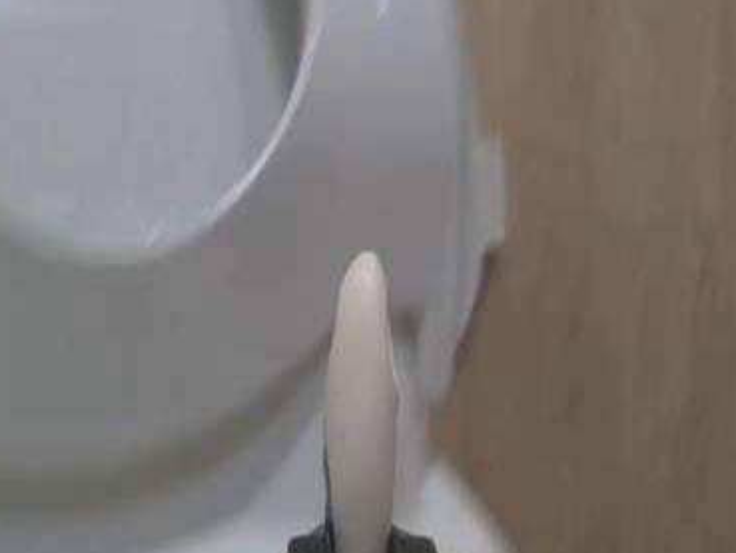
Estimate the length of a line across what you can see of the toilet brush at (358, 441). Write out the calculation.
Physical span ~ 2.0 cm
Opposite edges: (326, 441), (395, 441)
Span in pixels = 395 - 326 = 69 px
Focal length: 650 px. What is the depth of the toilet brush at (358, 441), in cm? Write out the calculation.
Distance from the camera = focal length * physical span / span in pixels = 650 * 2.0 / 69 = 18.8 cm
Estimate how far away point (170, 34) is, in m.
0.34
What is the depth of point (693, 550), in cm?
60.1
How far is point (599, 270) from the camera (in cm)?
61.5
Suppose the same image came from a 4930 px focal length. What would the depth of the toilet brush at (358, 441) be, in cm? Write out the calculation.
Distance from the camera = focal length * physical span / span in pixels = 4930 * 2.0 / 69 = 142.9 cm
